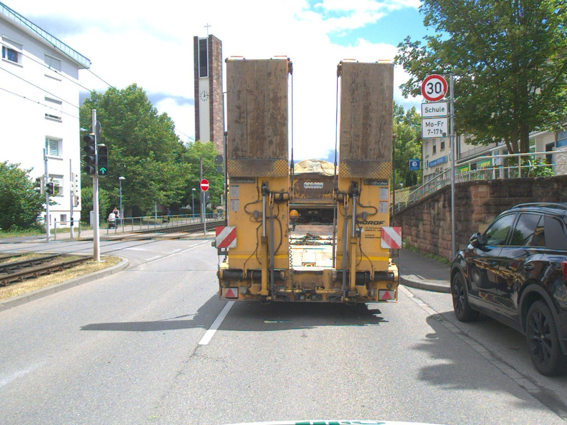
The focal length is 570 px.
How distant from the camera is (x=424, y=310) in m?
8.25

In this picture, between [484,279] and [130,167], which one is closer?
[484,279]

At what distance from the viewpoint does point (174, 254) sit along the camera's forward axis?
779 inches

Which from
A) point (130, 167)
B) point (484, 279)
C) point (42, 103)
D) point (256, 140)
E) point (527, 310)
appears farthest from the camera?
point (130, 167)

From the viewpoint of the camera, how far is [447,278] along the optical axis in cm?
1124

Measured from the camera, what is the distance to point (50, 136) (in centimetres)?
4205

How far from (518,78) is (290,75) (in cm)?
879

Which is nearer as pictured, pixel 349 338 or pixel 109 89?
pixel 349 338

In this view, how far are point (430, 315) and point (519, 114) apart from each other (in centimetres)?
905

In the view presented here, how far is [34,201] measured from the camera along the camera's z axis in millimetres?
35243

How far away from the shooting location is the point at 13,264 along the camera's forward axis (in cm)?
1813

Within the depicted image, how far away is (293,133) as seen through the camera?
7749mm

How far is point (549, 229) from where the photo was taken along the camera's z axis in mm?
5199

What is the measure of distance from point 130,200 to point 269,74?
5290 centimetres

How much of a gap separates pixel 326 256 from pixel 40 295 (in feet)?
15.9

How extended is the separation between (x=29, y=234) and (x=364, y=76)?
1215 inches

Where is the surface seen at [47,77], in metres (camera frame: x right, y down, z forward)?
(-16.90, -9.21, 41.80)

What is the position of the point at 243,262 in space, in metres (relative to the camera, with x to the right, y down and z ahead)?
(-0.53, 0.64, 7.78)

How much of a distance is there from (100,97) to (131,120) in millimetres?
5050

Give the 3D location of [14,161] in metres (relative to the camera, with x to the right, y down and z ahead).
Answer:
(-17.62, -3.20, 38.38)

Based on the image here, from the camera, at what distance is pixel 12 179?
33483 millimetres

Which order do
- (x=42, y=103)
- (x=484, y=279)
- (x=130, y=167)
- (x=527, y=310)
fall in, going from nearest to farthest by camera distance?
(x=527, y=310), (x=484, y=279), (x=42, y=103), (x=130, y=167)

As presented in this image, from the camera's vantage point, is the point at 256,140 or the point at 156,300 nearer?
the point at 256,140
